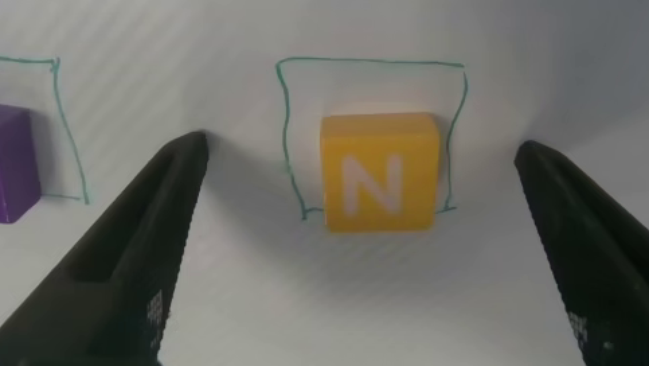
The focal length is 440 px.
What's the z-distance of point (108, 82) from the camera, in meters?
Approximately 0.12 meters.
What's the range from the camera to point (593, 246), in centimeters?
Close to 9 centimeters.
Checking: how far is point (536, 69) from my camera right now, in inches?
Estimated at 4 inches.
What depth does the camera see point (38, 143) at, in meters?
The depth is 0.12 meters.
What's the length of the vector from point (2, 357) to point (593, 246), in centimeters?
approx 11 centimeters
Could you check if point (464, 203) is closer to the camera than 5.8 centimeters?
no
